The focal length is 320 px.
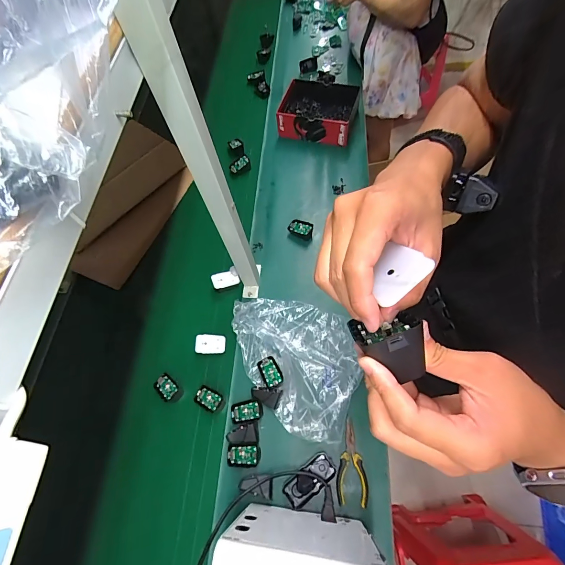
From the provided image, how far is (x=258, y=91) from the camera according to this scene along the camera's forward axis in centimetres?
119.5

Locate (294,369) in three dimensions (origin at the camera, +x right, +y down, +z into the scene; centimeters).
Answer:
(2.7, 19.8, 72.5)

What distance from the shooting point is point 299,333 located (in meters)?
0.761

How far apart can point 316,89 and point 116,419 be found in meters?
1.136

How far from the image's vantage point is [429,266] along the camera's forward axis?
0.201 metres

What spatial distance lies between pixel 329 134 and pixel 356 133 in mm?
102

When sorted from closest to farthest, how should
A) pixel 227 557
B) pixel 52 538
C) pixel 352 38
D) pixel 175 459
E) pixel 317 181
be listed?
1. pixel 227 557
2. pixel 52 538
3. pixel 175 459
4. pixel 317 181
5. pixel 352 38

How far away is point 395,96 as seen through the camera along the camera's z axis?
114.6cm

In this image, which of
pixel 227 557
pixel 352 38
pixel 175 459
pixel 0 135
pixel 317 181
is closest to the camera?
pixel 0 135

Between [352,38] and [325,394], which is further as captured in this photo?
[352,38]

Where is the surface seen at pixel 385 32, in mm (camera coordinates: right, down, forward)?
(339, -820, 1048)

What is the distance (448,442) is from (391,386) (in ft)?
0.138

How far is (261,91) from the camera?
3.928 feet

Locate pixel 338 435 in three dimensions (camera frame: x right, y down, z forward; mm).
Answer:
(114, 311, 651)

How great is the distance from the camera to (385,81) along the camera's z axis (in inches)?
45.69

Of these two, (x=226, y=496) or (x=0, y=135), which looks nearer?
(x=0, y=135)

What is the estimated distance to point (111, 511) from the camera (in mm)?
604

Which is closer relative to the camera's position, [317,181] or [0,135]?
[0,135]

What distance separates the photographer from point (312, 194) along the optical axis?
0.961m

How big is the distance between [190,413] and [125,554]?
0.837 ft

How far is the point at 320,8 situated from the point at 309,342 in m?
1.514

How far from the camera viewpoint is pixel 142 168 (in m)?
1.108

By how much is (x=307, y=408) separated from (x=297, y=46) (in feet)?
4.455
